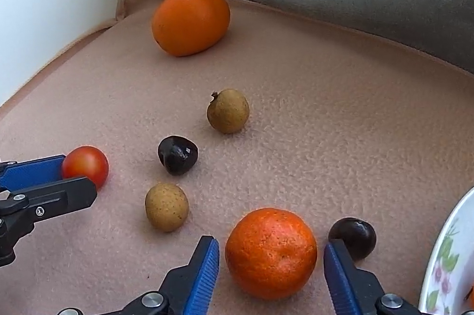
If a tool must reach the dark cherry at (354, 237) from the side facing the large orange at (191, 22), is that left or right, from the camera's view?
Left
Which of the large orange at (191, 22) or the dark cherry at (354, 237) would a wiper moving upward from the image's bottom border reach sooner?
The dark cherry
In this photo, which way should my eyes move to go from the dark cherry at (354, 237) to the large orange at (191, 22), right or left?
Left
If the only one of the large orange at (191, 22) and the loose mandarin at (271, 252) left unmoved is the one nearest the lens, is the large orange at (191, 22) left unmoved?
No
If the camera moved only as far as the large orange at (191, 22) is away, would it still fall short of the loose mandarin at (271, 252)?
No
